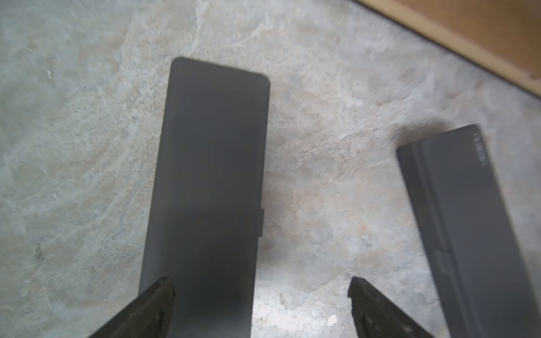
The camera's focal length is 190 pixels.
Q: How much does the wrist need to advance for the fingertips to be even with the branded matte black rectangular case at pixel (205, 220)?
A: It's 3.2 cm.
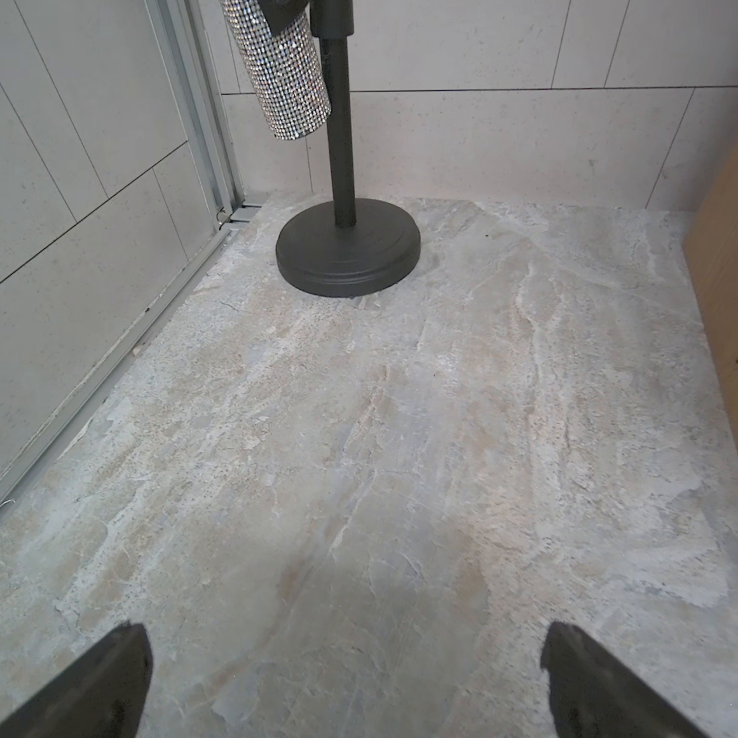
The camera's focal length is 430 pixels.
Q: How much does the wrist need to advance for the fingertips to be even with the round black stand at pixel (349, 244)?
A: It's 26.5 cm.
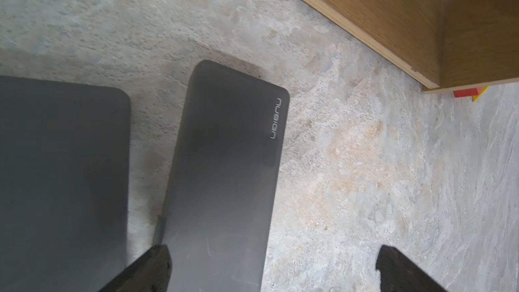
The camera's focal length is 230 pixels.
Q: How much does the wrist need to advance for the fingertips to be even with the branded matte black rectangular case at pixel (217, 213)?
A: It's 3.8 cm.
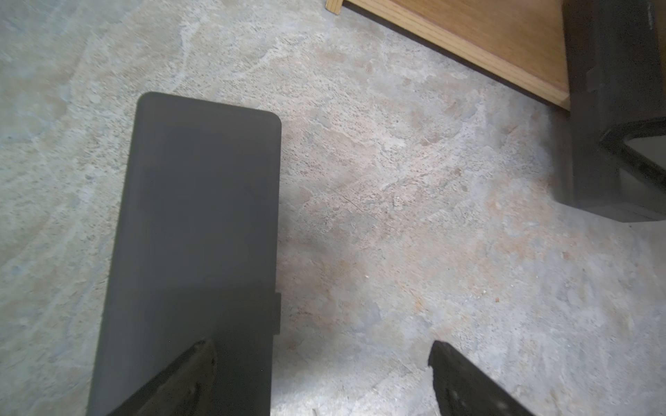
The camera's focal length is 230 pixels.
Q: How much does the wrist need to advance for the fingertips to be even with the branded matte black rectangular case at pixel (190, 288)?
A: It's 1.7 cm.
